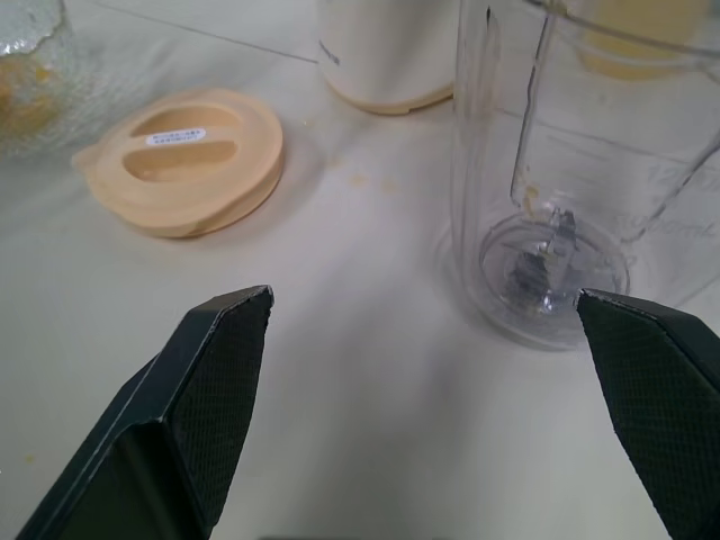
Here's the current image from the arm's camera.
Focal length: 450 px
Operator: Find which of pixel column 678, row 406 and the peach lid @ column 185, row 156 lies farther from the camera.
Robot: peach lid @ column 185, row 156
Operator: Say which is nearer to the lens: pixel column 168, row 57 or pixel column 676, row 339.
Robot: pixel column 676, row 339
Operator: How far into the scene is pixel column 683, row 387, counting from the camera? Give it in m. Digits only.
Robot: 0.067
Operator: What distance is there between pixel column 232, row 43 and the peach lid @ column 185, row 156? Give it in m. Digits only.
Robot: 0.170
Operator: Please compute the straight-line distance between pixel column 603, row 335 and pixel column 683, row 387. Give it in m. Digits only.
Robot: 0.024
